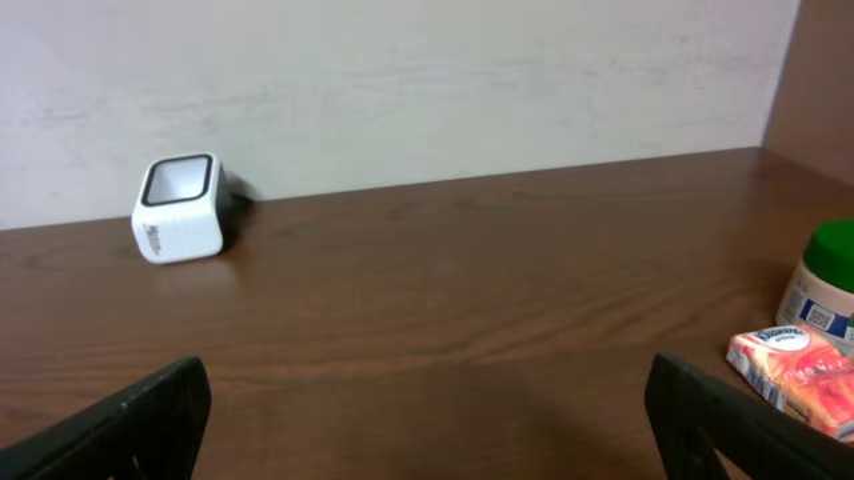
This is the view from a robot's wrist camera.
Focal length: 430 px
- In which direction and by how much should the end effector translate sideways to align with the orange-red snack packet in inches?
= right 9.0
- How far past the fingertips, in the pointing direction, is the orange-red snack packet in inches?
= 5.5
